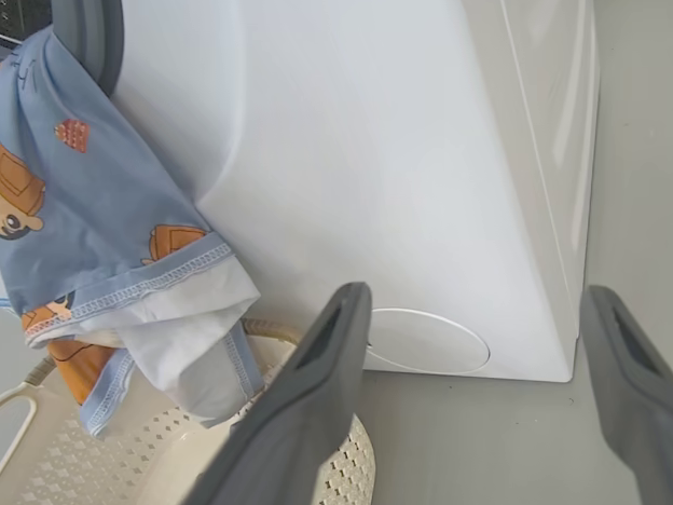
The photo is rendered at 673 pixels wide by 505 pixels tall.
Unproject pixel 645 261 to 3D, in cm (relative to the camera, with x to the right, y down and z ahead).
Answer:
(26.4, 1.0, 41.1)

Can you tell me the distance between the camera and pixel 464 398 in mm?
427

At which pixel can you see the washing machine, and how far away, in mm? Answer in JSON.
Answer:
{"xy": [330, 95], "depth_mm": 219}

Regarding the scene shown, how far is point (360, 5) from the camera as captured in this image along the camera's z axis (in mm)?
180

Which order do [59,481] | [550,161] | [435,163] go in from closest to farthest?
[435,163]
[550,161]
[59,481]

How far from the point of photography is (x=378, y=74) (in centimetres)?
20.2

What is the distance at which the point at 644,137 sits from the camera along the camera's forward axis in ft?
1.59

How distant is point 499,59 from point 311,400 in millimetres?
173

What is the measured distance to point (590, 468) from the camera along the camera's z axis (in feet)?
1.14

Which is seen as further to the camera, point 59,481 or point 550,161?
point 59,481

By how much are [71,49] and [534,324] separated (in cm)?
29.2

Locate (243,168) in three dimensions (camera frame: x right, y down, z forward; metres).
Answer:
(-0.045, -0.043, 0.280)

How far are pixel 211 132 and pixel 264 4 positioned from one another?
99mm

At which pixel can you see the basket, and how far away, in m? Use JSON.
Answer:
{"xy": [351, 472], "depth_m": 0.370}

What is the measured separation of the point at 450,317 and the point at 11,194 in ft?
0.84

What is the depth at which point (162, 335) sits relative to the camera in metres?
0.35

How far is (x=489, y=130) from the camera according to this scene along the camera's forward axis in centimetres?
20.5

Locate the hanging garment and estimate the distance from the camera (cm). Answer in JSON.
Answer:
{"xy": [71, 214], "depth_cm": 32.1}

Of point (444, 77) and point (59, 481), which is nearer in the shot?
point (444, 77)

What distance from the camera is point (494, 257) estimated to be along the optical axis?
0.28m
